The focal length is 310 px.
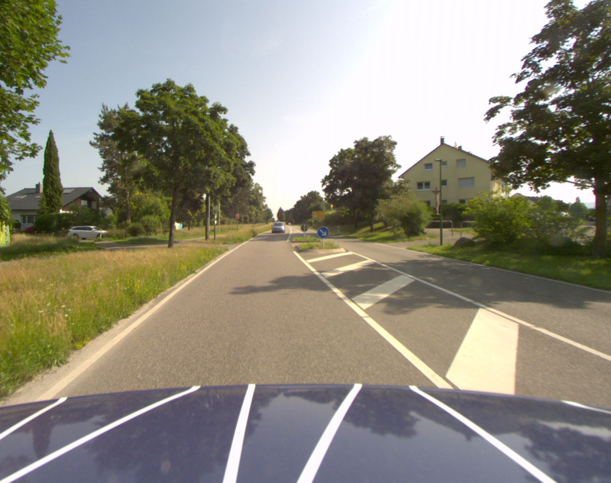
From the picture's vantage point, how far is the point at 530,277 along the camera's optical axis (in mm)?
10224

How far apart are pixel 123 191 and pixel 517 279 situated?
120 ft

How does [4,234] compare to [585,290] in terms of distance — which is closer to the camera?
[585,290]

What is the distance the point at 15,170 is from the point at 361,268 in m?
9.63

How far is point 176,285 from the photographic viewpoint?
7983 millimetres

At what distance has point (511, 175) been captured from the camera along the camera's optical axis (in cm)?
1400

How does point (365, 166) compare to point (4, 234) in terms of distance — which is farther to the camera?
point (365, 166)

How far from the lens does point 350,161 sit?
115ft

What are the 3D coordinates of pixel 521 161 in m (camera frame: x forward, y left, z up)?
(12.32, -7.31, 2.83)

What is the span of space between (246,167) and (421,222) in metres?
14.0

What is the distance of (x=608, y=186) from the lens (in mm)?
10465

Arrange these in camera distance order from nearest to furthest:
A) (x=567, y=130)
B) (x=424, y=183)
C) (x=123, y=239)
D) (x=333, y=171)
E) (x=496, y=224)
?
(x=567, y=130)
(x=496, y=224)
(x=123, y=239)
(x=333, y=171)
(x=424, y=183)

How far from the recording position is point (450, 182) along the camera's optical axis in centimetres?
4532

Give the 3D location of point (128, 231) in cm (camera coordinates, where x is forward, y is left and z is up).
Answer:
(3010, 1858, 98)

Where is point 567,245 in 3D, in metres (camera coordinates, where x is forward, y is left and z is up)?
(13.44, -9.36, -0.12)

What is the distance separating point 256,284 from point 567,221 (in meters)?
12.7

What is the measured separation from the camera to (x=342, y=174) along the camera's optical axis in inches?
1307

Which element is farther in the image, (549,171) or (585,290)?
(549,171)

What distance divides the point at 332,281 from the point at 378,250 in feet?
33.2

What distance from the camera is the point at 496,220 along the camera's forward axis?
14.3m

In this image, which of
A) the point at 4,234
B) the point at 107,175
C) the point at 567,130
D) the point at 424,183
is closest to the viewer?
the point at 567,130

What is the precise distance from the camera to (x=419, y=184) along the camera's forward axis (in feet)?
168

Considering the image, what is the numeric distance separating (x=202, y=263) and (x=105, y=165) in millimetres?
33971
